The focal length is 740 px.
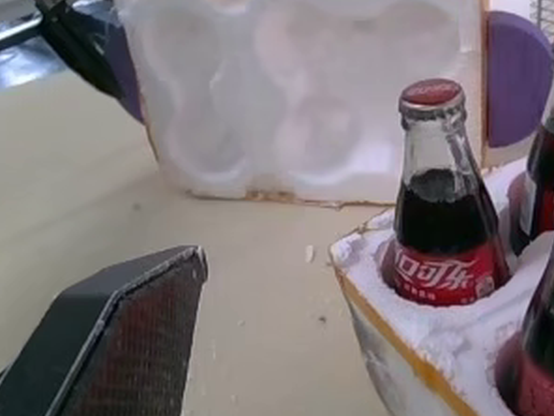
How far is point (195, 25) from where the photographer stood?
507mm

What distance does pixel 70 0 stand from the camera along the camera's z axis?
1.801 feet

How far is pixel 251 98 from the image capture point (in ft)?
1.733

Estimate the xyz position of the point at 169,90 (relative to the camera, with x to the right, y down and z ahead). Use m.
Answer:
(-0.075, -0.083, 0.542)

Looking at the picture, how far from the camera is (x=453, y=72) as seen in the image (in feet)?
1.576

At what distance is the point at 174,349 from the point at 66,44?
20.47 inches

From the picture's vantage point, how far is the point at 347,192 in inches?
21.85

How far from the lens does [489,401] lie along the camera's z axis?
0.269 meters

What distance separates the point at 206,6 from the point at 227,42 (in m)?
0.027

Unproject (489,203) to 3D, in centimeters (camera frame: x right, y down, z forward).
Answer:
(9.5, -0.2, 32.2)

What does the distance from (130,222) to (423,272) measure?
0.337 m

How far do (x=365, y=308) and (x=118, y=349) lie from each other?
0.895 ft

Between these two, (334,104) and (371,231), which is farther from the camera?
(334,104)

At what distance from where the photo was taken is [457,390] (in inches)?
10.89

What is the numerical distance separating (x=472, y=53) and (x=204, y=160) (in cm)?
21.3

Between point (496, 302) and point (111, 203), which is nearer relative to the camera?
point (496, 302)

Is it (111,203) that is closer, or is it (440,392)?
(440,392)

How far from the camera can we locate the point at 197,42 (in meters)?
0.513

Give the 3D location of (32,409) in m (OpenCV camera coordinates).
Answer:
(-0.020, 0.017, 0.064)

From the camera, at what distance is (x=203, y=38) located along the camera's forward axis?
0.511 meters

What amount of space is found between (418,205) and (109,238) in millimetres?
337
